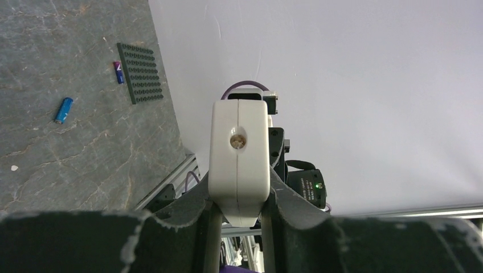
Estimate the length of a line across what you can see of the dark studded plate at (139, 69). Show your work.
True size ≈ 12.3 cm
Opposite edges: (134, 46), (147, 100)
Size in the image = √((147 − 134)² + (100 − 46)²) = 56 px
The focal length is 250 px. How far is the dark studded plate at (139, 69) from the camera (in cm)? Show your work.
Depth = focal length × true size / size in the image = 250 × 12.3 / 56 = 54.9 cm
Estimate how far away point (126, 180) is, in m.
0.47
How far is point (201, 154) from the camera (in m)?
0.83
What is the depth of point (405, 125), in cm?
72.2
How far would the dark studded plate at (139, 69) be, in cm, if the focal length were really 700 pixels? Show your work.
Depth = focal length × true size / size in the image = 700 × 12.3 / 56 = 153.8 cm
